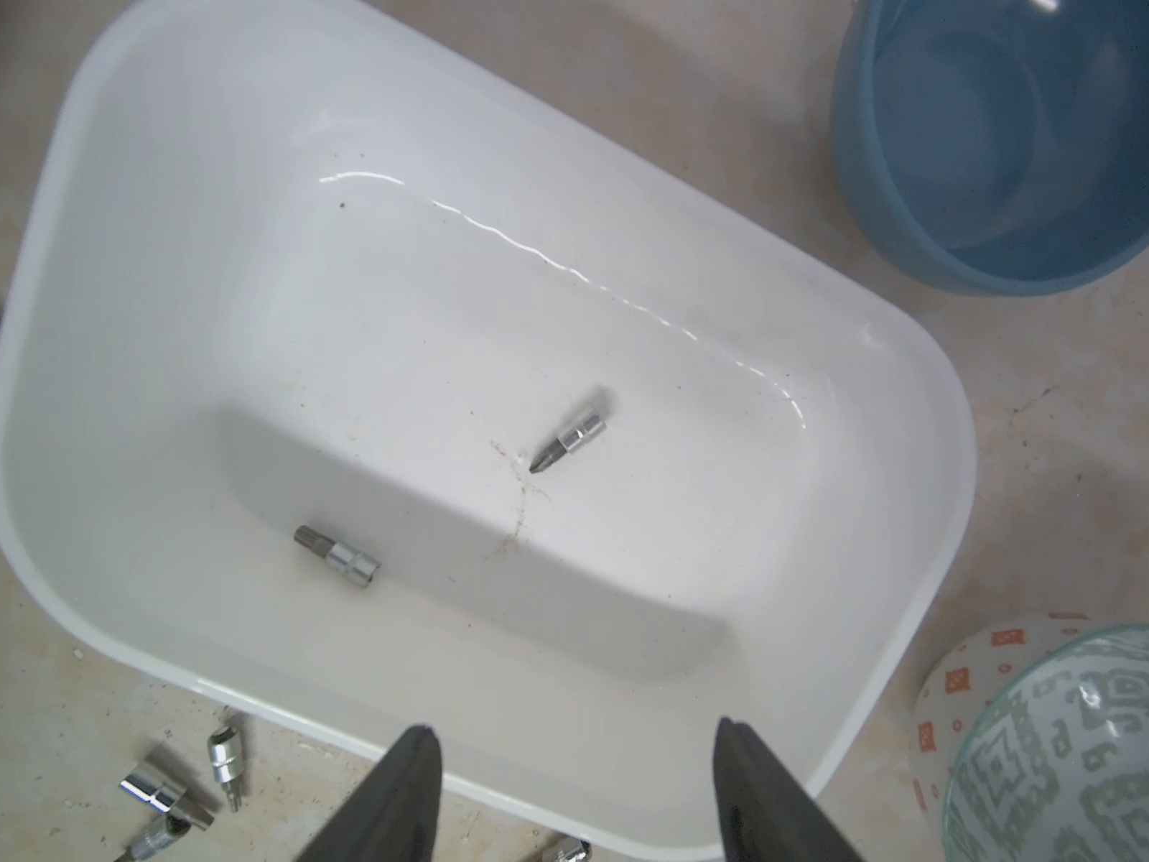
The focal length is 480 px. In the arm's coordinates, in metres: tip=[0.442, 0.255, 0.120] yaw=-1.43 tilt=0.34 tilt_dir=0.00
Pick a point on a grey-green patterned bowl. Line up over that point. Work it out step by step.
Grey-green patterned bowl: pixel (1117, 758)
Spot straight below the gripper: (569, 550)
Gap right in the image ≈ 0.226 m
Gap up in the image ≈ -0.077 m
Image right, in the arm's axes = (cos(yaw), sin(yaw)) = (cos(-1.43), sin(-1.43)) = (0.140, -0.990)
Image up, in the arm's axes = (-sin(yaw), cos(yaw)) = (0.990, 0.140)
Move = gap right · image right + gap up · image up = 0.226 · (0.140, -0.990) + (-0.077) · (0.990, 0.140) = (-0.045, -0.235) m
Goal = tip + move = (0.442, 0.255) + (-0.045, -0.235) = (0.397, 0.020) m
Distance to move = √((-0.045)² + (-0.235)²) = 0.239 m
Lined up before the move (within 0.02 m)? 0.239 ≥ 0.02, so no
